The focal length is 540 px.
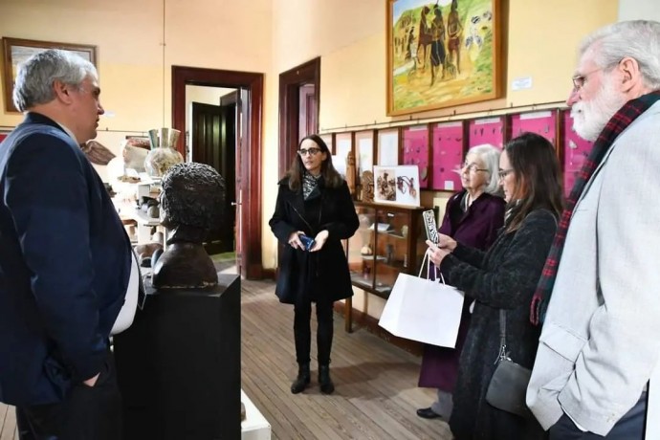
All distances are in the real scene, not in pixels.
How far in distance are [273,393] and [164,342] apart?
163cm

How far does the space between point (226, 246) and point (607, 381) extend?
802cm

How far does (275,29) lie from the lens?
6.44 meters

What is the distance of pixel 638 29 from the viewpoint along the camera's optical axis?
1.19 metres

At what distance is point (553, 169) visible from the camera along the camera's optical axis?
1978 millimetres

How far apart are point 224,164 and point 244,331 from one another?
431 centimetres

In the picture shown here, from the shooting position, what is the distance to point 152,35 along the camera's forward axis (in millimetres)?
6004

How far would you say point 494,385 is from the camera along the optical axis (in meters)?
1.69

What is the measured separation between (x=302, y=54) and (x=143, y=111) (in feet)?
6.22

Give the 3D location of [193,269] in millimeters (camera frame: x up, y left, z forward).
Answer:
(-166, 460, 1818)

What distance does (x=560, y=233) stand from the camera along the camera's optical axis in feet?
4.35

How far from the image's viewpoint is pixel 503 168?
204 cm

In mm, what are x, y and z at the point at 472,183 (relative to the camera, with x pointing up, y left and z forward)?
(184, -710, 2693)

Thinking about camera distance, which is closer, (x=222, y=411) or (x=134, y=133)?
(x=222, y=411)

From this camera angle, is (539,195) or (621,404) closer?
(621,404)

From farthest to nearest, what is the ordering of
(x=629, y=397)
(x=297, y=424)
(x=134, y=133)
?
(x=134, y=133), (x=297, y=424), (x=629, y=397)

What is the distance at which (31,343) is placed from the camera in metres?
1.35

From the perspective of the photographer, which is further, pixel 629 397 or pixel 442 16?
pixel 442 16

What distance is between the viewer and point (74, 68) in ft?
4.87

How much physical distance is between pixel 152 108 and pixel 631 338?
5827mm

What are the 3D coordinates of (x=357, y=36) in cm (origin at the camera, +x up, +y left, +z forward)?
(161, -24, 474)

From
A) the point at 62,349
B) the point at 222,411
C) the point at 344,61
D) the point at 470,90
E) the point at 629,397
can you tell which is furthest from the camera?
the point at 344,61

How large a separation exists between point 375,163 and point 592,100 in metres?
3.18
